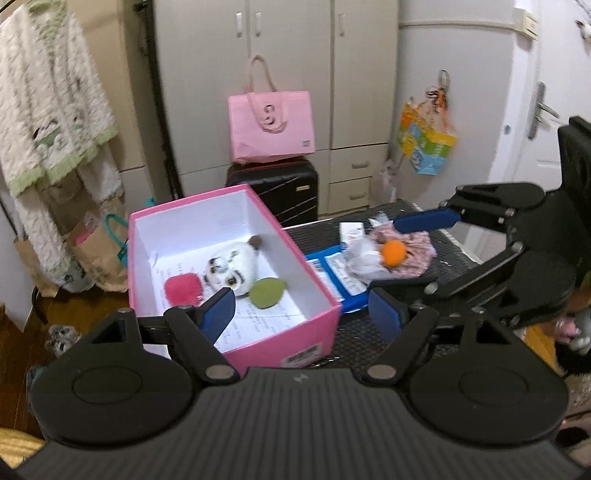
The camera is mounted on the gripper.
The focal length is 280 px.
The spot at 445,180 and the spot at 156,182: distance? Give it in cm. 130.3
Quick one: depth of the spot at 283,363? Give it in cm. 26.9
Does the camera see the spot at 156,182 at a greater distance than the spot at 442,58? yes
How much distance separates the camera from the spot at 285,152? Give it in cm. 101.2
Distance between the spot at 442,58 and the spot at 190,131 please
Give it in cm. 104.8
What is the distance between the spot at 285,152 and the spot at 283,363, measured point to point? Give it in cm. 85.9
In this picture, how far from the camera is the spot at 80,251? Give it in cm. 82.0
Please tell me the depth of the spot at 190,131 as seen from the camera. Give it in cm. 98.7
